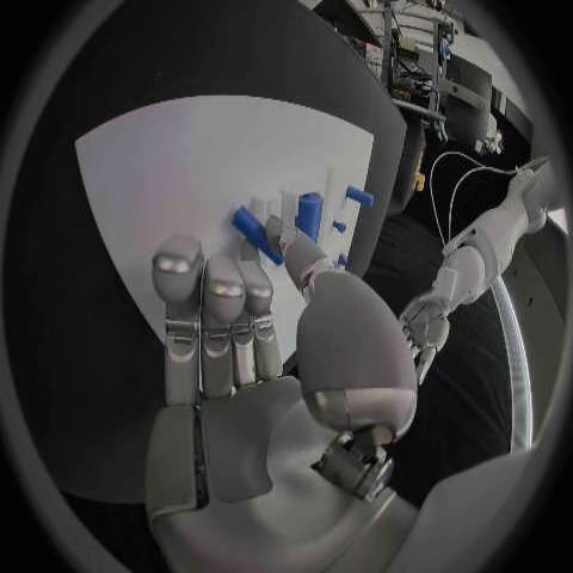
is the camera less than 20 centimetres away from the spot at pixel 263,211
Yes

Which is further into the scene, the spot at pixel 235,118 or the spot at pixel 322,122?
The spot at pixel 322,122

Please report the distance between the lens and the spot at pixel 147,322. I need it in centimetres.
10.1 centimetres

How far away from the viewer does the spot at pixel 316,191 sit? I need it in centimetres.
17.6 centimetres

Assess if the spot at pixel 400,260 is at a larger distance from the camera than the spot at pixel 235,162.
Yes

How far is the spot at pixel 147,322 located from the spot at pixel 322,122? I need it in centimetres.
22.5 centimetres

